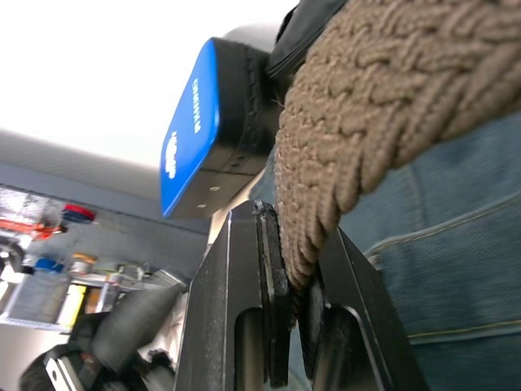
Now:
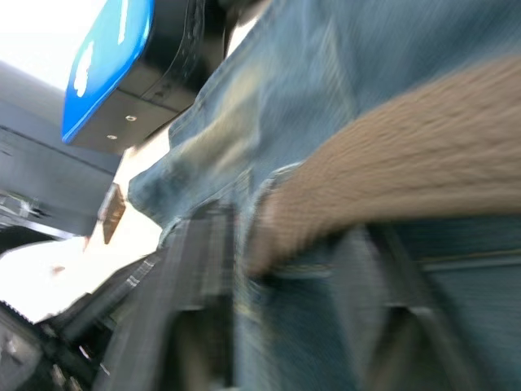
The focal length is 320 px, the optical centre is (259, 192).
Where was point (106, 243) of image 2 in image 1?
hidden
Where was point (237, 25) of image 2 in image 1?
[289, 91]
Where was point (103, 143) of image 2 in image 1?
[195, 211]
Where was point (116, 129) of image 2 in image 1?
[204, 199]
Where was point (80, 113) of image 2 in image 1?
[174, 192]
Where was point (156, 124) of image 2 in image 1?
[236, 188]
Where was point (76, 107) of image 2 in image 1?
[170, 187]
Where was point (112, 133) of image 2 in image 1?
[201, 202]
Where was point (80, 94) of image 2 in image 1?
[171, 177]
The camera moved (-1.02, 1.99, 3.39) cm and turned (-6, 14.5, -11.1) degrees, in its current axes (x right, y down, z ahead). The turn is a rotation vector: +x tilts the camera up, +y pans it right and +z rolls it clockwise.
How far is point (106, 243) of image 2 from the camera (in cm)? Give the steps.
In image 1: hidden, so can't triangulate
Depth ≈ 55.1 cm
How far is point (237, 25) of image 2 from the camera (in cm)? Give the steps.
In image 1: (289, 91)
Lens distortion: small
With the camera's turn undone = (289, 91) rotated by (6, -14.5, 11.1) degrees = (231, 53)
Disparity in y = 53 − 25 = 28 px
Pixels from centre = 53 − 192 = -139 px
Depth = (focal length × move down − pixels from centre × move ahead) ÷ disparity = (320 × 1.99 − (-139) × 3.39) ÷ 28 = (636.8 − (-471.21)) ÷ 28 = 1108.01 ÷ 28 = 39.6 cm
